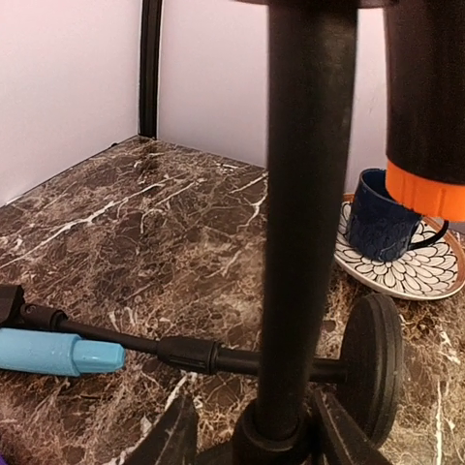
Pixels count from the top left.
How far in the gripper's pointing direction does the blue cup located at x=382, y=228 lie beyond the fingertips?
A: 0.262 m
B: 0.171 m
A
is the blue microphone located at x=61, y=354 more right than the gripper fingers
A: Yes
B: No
B
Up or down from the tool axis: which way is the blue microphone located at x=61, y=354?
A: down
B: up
A
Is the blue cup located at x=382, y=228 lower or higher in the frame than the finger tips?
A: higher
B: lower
A
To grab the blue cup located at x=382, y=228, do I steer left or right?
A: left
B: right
B
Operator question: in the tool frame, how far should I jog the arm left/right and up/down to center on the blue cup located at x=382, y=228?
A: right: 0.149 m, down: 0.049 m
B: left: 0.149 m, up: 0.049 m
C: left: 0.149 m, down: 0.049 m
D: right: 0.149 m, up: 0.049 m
A
